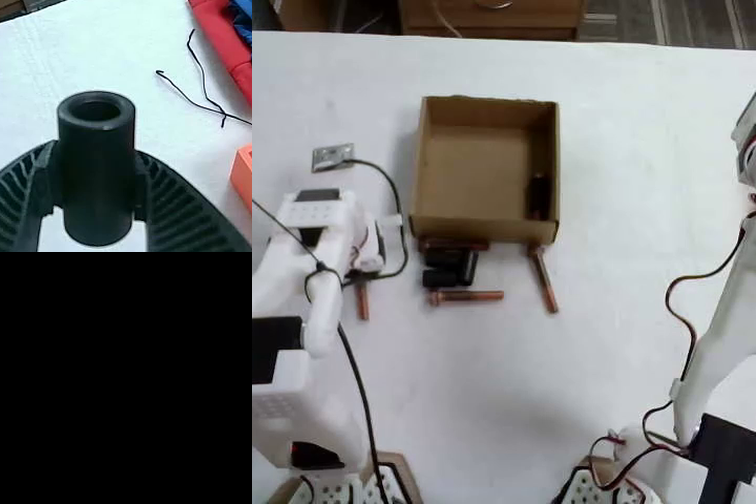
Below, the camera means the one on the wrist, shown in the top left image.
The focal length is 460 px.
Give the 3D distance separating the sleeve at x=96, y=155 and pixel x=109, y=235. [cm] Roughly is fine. It comes to 3 cm.
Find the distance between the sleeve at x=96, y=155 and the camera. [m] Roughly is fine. 0.12 m from the camera.
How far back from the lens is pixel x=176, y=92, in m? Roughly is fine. I'd say 0.38 m.
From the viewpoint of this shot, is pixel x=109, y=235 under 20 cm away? yes
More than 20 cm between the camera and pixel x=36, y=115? yes
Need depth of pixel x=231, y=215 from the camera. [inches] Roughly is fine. 13 in from the camera.
